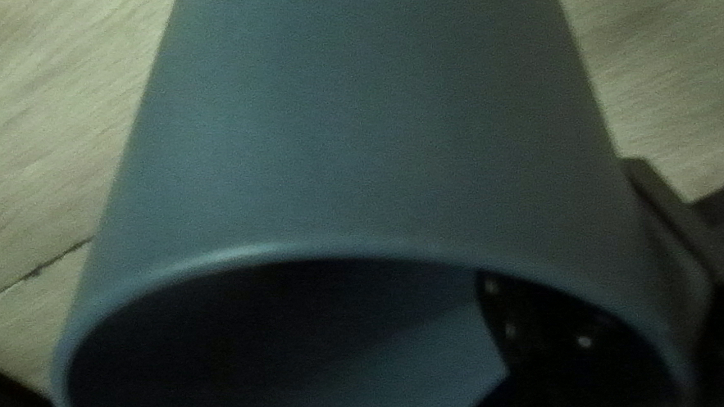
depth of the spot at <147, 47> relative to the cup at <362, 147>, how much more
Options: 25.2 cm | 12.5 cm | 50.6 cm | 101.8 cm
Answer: 25.2 cm
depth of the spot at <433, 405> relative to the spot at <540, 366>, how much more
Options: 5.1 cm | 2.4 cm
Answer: 5.1 cm
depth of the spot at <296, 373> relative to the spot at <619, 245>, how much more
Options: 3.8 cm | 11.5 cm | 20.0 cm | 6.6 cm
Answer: 6.6 cm
